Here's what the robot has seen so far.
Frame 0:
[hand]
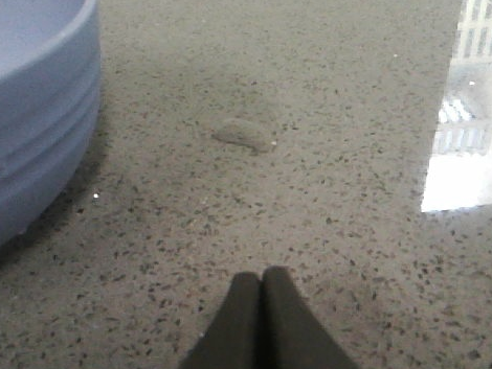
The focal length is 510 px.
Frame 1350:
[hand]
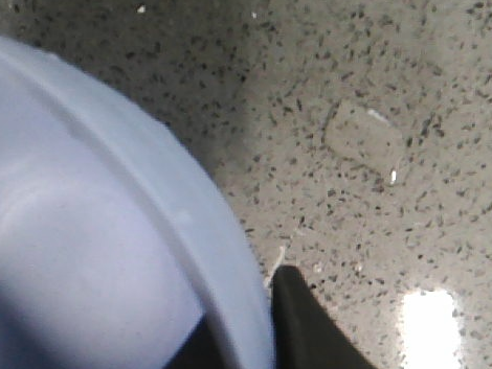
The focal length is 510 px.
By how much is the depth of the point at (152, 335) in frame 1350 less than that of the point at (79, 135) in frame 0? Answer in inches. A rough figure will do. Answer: 1 inch
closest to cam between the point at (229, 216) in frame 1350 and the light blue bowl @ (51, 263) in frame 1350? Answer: The point at (229, 216) in frame 1350
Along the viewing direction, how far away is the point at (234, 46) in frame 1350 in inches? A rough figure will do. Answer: 7 inches
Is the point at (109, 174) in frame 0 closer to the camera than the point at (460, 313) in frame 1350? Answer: Nope
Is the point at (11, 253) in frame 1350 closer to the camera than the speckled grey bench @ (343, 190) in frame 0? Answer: Yep
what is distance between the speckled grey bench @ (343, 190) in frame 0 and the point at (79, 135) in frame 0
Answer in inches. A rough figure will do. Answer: 4 inches
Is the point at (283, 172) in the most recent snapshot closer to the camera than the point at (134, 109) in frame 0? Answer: Yep
